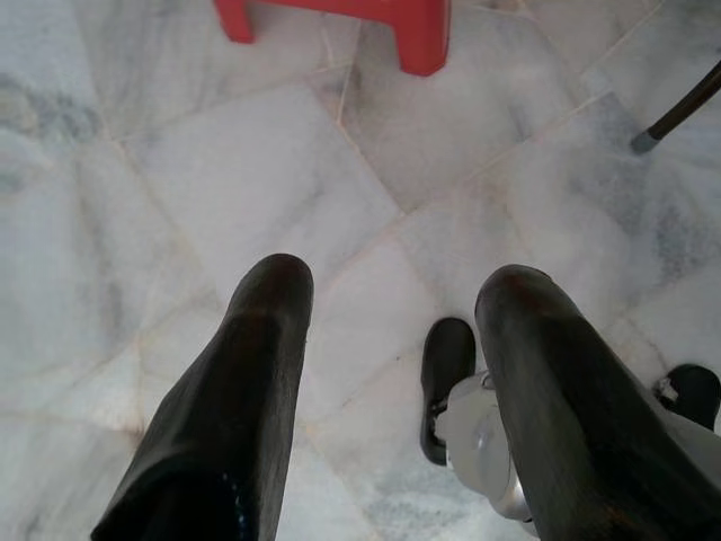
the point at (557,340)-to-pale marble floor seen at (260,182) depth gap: 60 cm
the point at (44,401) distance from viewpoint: 69 cm
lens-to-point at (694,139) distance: 62 cm
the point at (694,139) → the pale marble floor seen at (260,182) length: 61 cm
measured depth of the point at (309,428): 64 cm
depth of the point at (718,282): 61 cm
